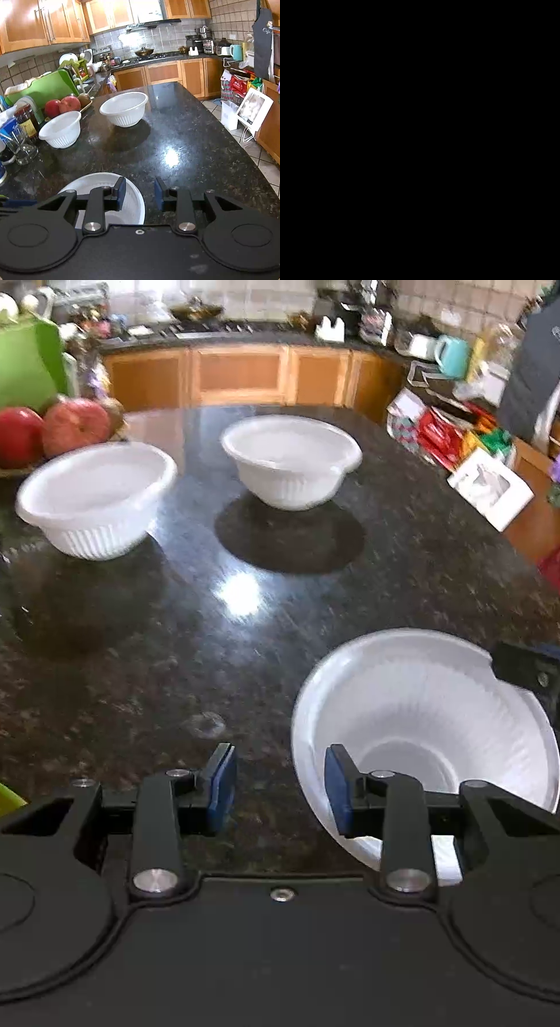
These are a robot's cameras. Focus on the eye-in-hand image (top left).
Question: Give me the depth of the dark jar at (26, 123). Use a full sentence.
Answer: Relative to the camera, the dark jar at (26, 123) sits at a depth of 0.41 m.

Question: is the green cutting board at (47, 88) behind the surface at (216, 17) depth-wise
Answer: no

Question: When you look at this photo, can you tell me which of the two, the surface at (133, 195) or the surface at (237, 181), is positioned farther away from the camera that took it? Use a full sentence.
Answer: Checking the surface at (133, 195) against the surface at (237, 181), the farther from the camera turns out to be the surface at (237, 181).

Question: How far from the surface at (171, 37) is the dark jar at (26, 123)? Use a full sentence.
Answer: The actual distance between the dark jar at (26, 123) and the surface at (171, 37) is close to 3.06 m.

Question: Estimate, in the real 3D scene, the distance from the green cutting board at (47, 88) to the surface at (89, 22). Reply in plain English.
Answer: Straight-line distance, the green cutting board at (47, 88) to the surface at (89, 22): 2.29 m.

Question: Depth check: is the surface at (93, 50) in front of the surface at (89, 22) from the camera's point of view?
Answer: no

